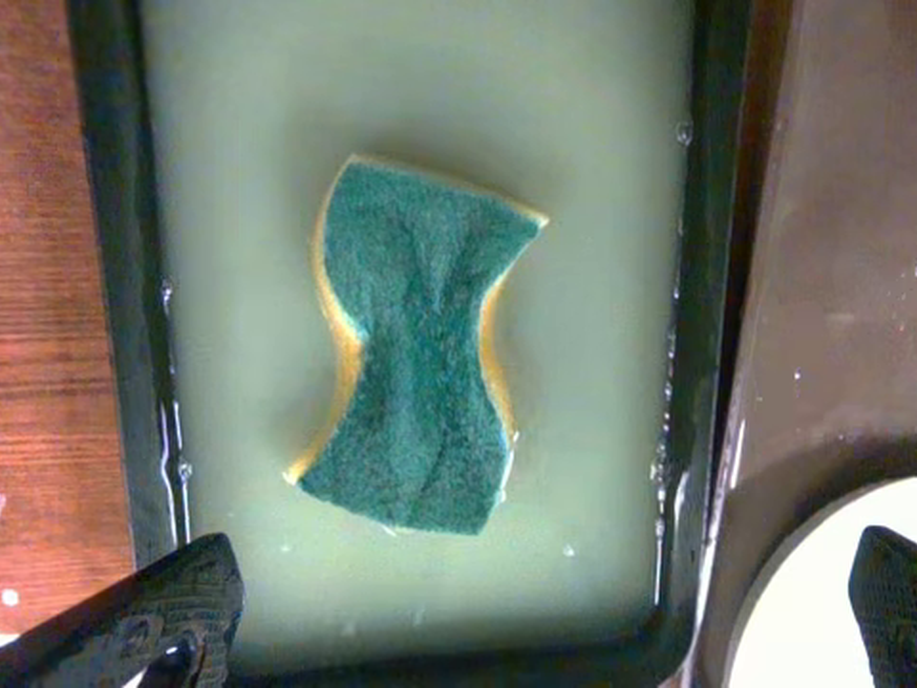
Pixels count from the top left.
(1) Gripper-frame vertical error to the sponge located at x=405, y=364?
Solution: down by 22 millimetres
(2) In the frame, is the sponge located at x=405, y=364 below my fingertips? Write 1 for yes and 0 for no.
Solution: 0
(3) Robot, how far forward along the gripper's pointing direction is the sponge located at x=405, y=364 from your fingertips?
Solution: 108 millimetres
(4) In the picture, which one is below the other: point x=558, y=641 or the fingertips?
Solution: point x=558, y=641
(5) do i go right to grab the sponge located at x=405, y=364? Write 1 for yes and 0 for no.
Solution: 0
